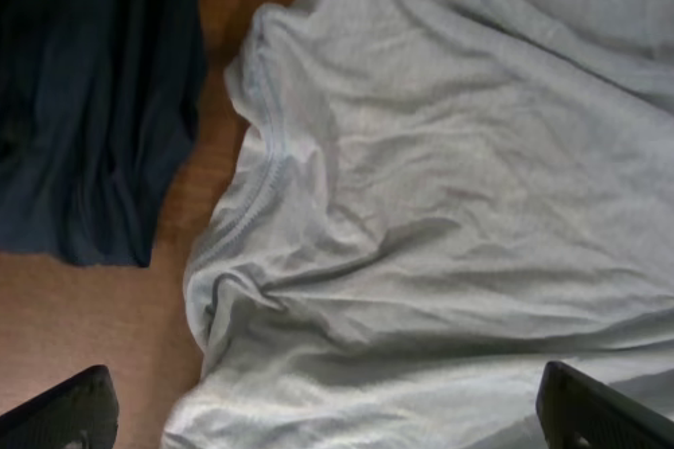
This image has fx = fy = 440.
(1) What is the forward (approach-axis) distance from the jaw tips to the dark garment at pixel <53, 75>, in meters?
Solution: About 0.112m.
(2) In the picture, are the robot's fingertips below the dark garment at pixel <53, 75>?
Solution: Yes.
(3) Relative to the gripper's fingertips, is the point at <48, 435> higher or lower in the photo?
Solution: Lower.
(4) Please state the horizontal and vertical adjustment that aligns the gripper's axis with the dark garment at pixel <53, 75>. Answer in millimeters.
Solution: Left by 110mm; up by 53mm.
